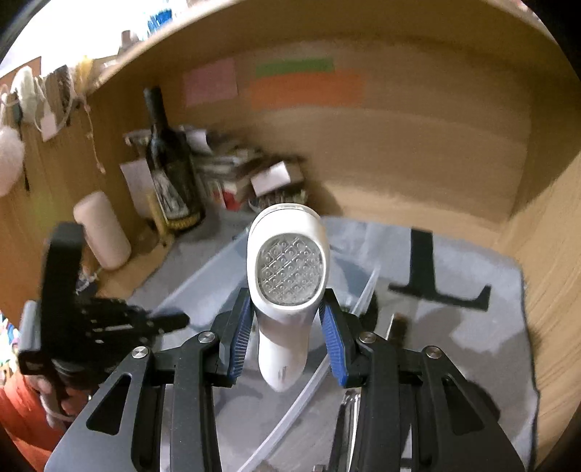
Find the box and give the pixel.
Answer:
(203, 279)

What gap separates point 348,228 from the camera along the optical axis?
1.223 ft

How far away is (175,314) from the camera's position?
0.636 feet

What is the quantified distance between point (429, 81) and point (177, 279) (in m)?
0.50

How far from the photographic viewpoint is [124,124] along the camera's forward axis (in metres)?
0.34

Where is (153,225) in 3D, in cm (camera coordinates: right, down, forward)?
(-31.6, -3.8, 47.4)

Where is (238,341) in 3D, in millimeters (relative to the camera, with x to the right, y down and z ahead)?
(-18, 40, 81)

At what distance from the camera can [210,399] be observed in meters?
0.05

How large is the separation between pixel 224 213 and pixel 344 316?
0.35 metres

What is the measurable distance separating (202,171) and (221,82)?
0.661ft

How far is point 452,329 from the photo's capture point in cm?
20.2

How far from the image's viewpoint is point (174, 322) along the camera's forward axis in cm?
19.0

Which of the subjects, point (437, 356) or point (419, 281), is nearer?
point (437, 356)

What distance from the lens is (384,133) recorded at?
312 millimetres

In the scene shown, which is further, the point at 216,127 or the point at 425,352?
the point at 216,127

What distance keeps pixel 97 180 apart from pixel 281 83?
1.329 feet

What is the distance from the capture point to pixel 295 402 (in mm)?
174
